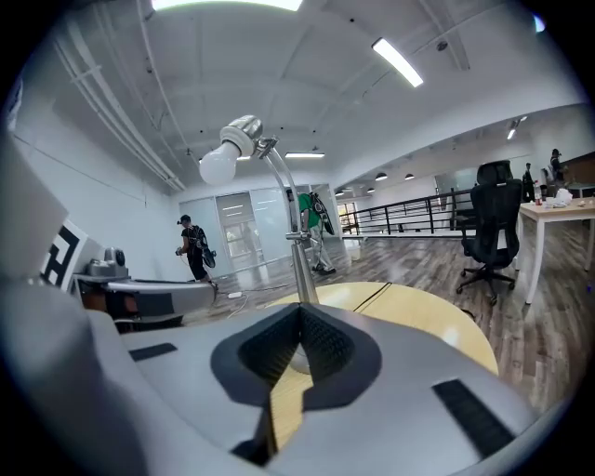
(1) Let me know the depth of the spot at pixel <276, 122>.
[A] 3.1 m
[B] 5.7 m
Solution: [A]
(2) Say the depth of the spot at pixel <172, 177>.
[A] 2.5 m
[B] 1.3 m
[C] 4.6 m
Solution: [A]
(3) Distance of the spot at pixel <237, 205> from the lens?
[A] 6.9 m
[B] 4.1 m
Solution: [B]
